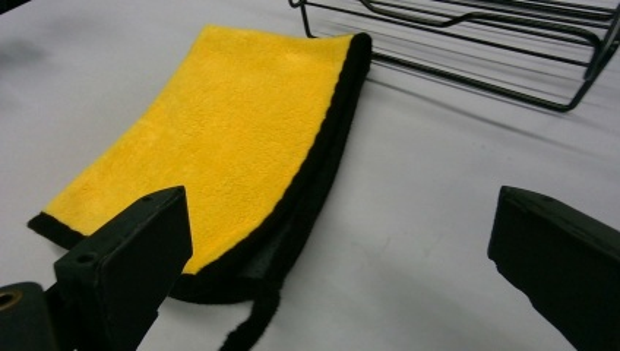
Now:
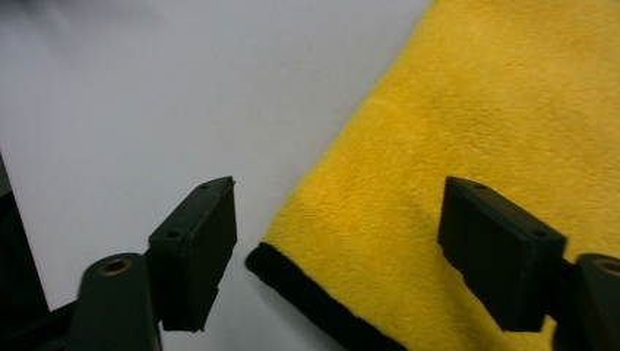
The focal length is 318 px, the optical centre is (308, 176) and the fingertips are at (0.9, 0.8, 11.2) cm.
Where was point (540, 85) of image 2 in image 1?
[233, 91]
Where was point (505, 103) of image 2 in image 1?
[208, 105]
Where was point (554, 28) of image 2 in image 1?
[249, 57]
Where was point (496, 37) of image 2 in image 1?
[217, 69]
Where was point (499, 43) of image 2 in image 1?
[218, 72]
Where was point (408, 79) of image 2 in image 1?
[159, 104]
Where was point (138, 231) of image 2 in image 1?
out of view
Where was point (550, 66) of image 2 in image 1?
[242, 79]
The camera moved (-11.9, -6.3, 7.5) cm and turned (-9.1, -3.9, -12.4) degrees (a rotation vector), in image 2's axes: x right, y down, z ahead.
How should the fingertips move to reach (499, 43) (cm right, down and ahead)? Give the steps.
Same point in image 1: (218, 72)
Lens distortion: small
Corrected for the turn = (218, 72) rotated by (9.1, 3.9, 12.4) degrees = (267, -1)
Shift in x = 267 − 499 = -232 px
Pixels from centre = 267 − 308 = -41 px
Depth = (focal length × move right − pixels from centre × move ahead) ÷ shift = (318 × (-11.9) − (-41) × 7.5) ÷ (-232) = (-3784.2 − (-307.5)) ÷ (-232) = -3476.7 ÷ (-232) = 15.0 cm
Right of the camera = (x − centre x) × depth ÷ focal length = (499 − 308) × 15.0 ÷ 318 = 9.0 cm
Down from the camera = (y − centre y) × depth ÷ focal length = (43 − 176) × 15.0 ÷ 318 = -6.3 cm
Offset = (right, down, depth) − fingertips = (9.0, -6.3, 15.0) − (0.9, 0.8, 11.2) = (8.1, -7.1, 3.8) cm
If I closed now, would that point be between the fingertips? no
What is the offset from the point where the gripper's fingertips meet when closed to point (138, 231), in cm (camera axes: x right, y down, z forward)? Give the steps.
Same point in image 1: out of view, so can't triangulate
Depth ≈ 14.6 cm
Right of the camera = (x − centre x) × depth ÷ focal length = (138 − 308) × 14.6 ÷ 318 = -7.8 cm
Down from the camera = (y − centre y) × depth ÷ focal length = (231 − 176) × 14.6 ÷ 318 = 2.5 cm
Offset = (right, down, depth) − fingertips = (-7.8, 2.5, 14.6) − (0.9, 0.8, 11.2) = (-8.7, 1.7, 3.4) cm
If I closed now, would that point be between the fingertips? no
